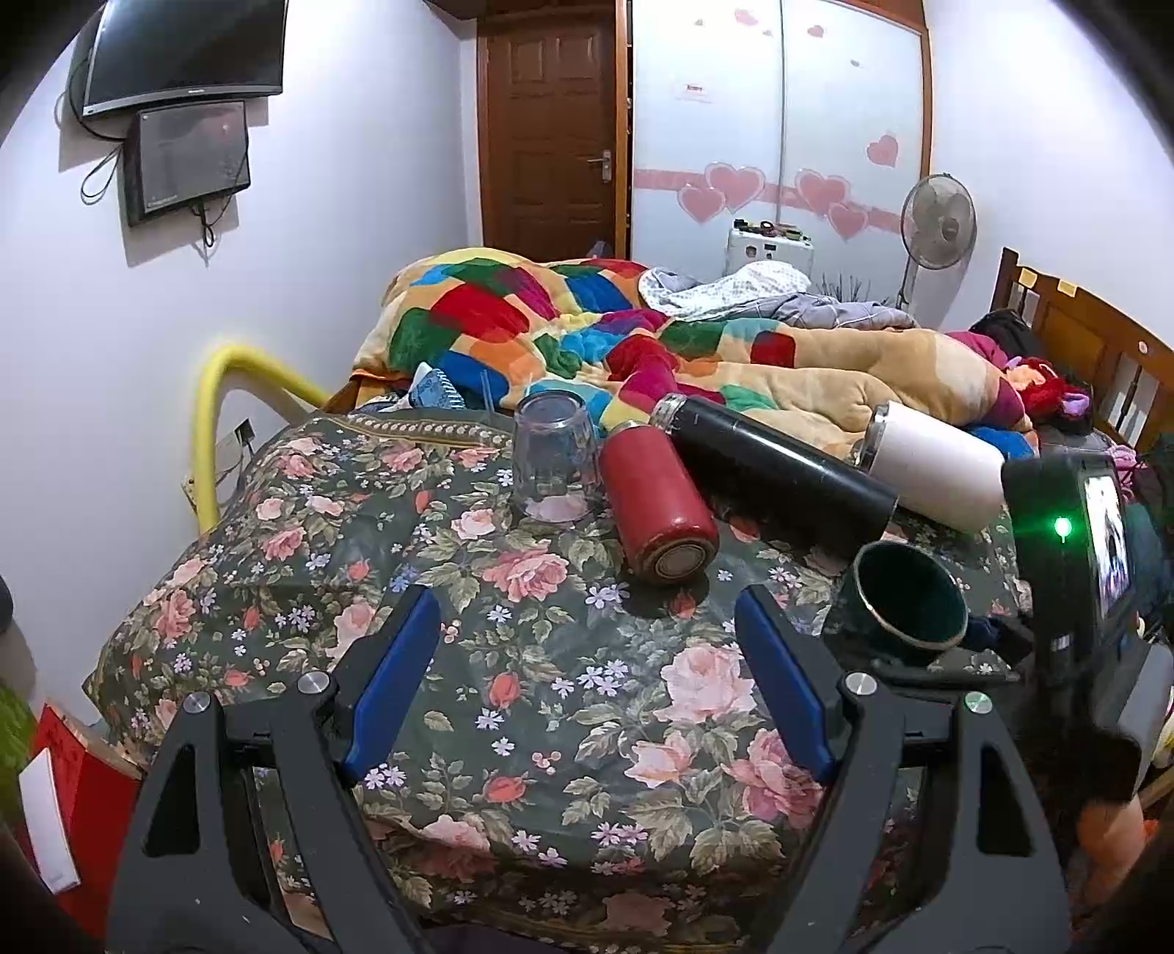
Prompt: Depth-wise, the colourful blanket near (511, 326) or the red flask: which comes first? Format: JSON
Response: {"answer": "red flask"}

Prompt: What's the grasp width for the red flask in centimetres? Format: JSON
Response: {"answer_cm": 5.6}

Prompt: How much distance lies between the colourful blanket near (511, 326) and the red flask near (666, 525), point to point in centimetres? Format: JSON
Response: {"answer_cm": 56.9}

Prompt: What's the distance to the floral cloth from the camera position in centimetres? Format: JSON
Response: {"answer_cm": 19.7}

